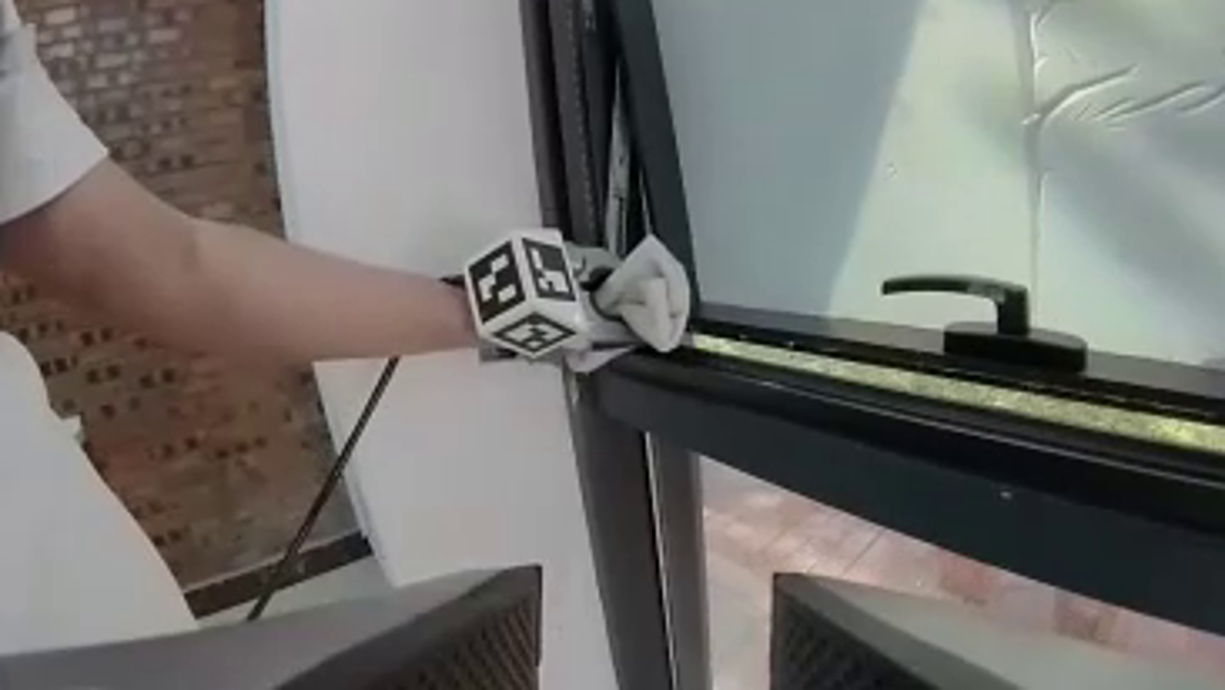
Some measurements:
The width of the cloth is 3.6 in.
